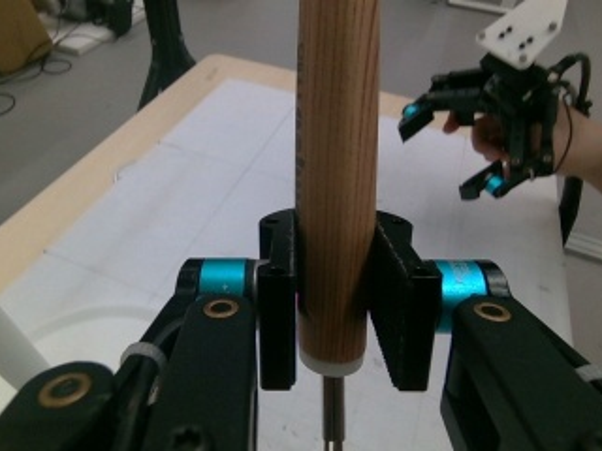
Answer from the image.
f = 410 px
(1) Estimate, in the real 3D scene, the distance from pixel 174,128 to the wooden handle at pixel 337,177.
Solution: 0.525 m.
(2) Distance of the wooden handle at pixel 337,177 from camera < 0.042 m?
Solution: Nope.
(3) How far away does pixel 174,128 sit from the point where this was shot?
Solution: 0.558 m.
(4) What's the z-distance of pixel 456,235 from the camera?
Solution: 0.459 m.
(5) What's the depth of pixel 591,215 in this frame?
Solution: 1.456 m.
(6) is pixel 12,21 behind pixel 34,279 depth-wise
Solution: Yep.
(7) Judging by depth only, is pixel 38,51 nearer to the viewer than pixel 49,217?
Solution: Nope.
